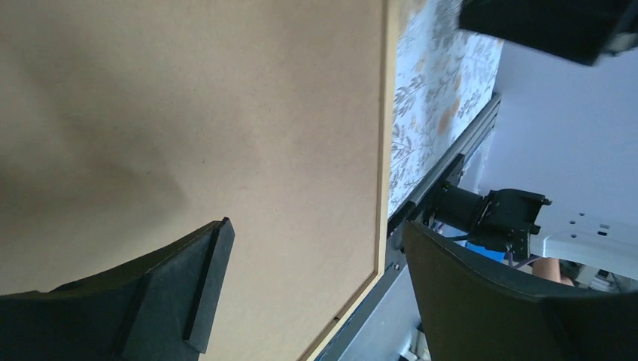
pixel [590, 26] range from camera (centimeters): 17.6
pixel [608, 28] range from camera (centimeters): 17.1
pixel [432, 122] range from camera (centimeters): 41.8
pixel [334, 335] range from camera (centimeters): 40.0
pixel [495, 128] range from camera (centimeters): 72.8
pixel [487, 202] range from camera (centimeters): 47.5
